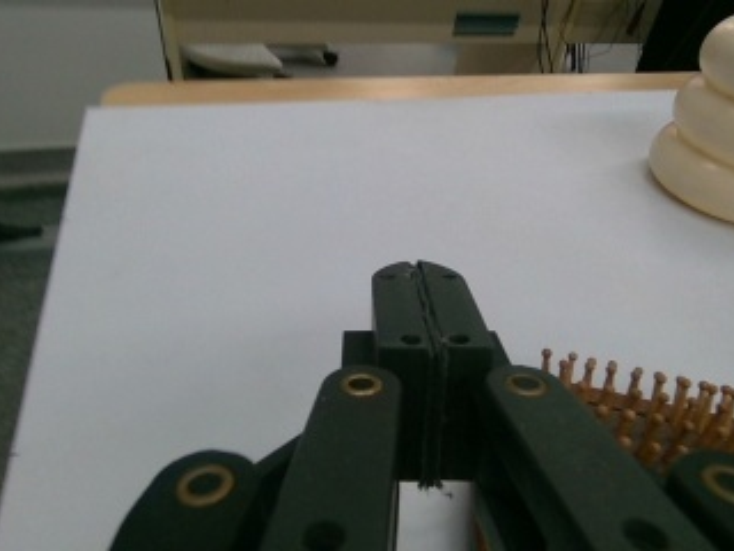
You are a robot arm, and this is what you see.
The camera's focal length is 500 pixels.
What is the distance between the surface at [51, 205] and the surface at [290, 219], measured point to point? Roughly is fine. about 128 cm
Is the surface at [319, 290] more than 10 cm from where the picture was taken? Write 1 for yes and 0 for no. 1
Depth reading at the surface at [636, 122]? Roughly is fine. about 41 cm
If you measured straight from the surface at [670, 304] to the surface at [8, 180] with a ruler, what would you get? Roughly is fine. about 157 cm
Could you figure out which of the surface at [8, 180] and the surface at [670, 304] is farther away? the surface at [8, 180]
Distance of the surface at [30, 104] from the lens? Roughly is fine. about 122 cm
Give me the depth of the surface at [290, 219]. Roughly is fine. about 26 cm
